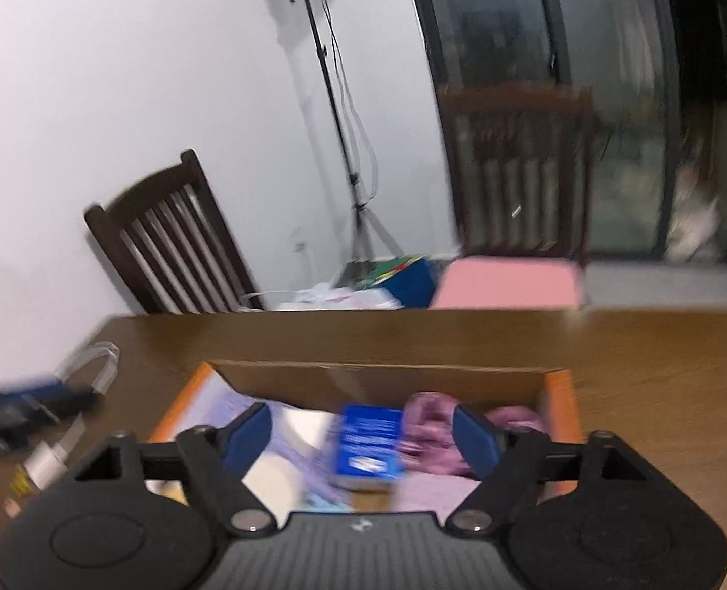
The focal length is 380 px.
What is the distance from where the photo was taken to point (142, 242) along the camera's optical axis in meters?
0.741

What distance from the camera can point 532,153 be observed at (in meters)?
0.944

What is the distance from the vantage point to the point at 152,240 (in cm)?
78.0

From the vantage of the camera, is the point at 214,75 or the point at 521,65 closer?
the point at 214,75

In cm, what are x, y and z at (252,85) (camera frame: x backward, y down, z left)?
(-124.0, -81.5, 42.2)

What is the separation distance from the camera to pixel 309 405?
1.156ft

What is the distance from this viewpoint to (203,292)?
0.942 metres

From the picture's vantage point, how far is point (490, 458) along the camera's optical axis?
0.089m

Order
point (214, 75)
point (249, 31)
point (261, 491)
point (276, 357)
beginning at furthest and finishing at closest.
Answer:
point (249, 31) > point (214, 75) > point (276, 357) > point (261, 491)

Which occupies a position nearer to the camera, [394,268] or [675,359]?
[675,359]

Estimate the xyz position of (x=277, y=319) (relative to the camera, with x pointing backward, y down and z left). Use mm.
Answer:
(-539, 35, 126)

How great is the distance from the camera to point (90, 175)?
0.647 meters

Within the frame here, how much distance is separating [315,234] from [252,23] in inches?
40.28

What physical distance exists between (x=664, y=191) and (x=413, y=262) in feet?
4.496

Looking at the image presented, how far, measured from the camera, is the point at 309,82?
1.510 m

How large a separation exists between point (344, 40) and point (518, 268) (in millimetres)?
1216

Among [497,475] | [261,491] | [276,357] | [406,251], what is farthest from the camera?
[406,251]

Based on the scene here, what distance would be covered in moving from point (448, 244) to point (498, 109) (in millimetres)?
1066

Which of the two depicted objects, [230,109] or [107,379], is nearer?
[107,379]

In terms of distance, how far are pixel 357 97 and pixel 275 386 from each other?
4.956 ft

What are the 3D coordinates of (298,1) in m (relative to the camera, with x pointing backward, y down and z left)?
(-1.273, -1.312, 0.286)

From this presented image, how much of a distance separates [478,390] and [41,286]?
0.780m

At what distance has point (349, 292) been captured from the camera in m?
1.044
